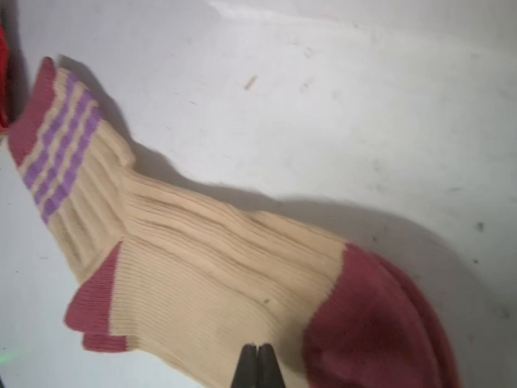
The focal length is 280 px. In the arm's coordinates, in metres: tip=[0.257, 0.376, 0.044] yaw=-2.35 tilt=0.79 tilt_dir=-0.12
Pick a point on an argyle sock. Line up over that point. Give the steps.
Argyle sock: at (202, 277)
Where the gripper would land: (277, 341)
Offset right in the picture ≈ -0.036 m
Offset up in the picture ≈ 0.021 m
Picture right, in the arm's axes = (cos(yaw), sin(yaw)) = (cos(-2.35), sin(-2.35)) = (-0.703, -0.711)
Picture up, in the arm's axes = (-sin(yaw), cos(yaw)) = (0.711, -0.703)
Move = offset right × picture right + offset up × picture up = -0.036 × (-0.703, -0.711) + 0.021 × (0.711, -0.703) = (0.040, 0.011) m
Goal = tip + move = (0.257, 0.376) + (0.040, 0.011) = (0.297, 0.387) m
Length of the move = √(0.040² + 0.011²) = 0.041 m
Lined up already (within 0.02 m)? 0.041 ≥ 0.02, so no
